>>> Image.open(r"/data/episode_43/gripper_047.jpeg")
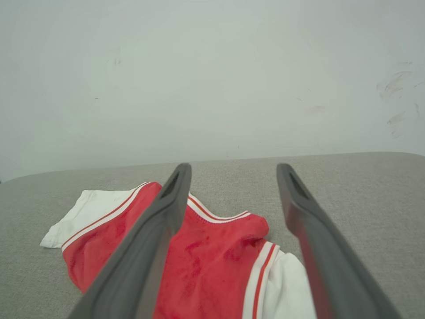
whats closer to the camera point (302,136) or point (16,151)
point (302,136)

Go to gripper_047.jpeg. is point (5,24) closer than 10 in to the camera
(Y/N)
N

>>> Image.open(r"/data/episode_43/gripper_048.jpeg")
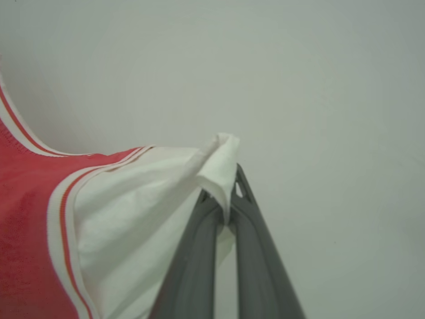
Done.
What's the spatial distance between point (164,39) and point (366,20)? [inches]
10.2

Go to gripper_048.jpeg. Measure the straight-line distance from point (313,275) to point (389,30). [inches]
14.1

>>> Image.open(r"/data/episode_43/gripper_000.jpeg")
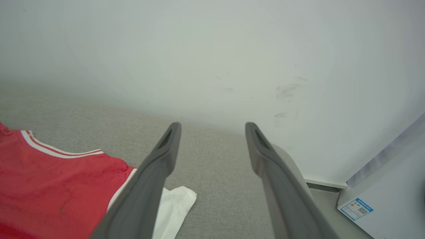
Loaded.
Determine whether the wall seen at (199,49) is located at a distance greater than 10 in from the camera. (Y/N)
Y

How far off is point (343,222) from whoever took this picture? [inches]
28.0

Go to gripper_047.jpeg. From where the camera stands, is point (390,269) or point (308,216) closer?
point (308,216)

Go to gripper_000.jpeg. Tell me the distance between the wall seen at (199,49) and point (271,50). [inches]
8.2

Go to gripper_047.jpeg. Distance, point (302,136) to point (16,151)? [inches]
40.8

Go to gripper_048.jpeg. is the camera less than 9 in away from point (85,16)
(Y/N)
N

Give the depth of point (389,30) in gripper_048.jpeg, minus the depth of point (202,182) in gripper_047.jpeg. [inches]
-6.3

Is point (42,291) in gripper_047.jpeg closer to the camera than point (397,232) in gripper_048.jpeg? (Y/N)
Y

